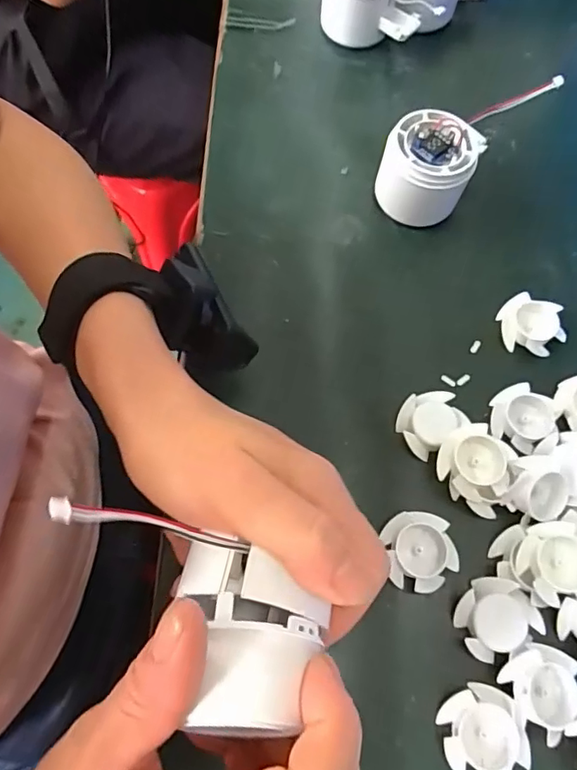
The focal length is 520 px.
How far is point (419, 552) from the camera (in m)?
0.275
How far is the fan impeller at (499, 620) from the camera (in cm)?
26.9
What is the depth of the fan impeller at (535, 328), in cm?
33.8
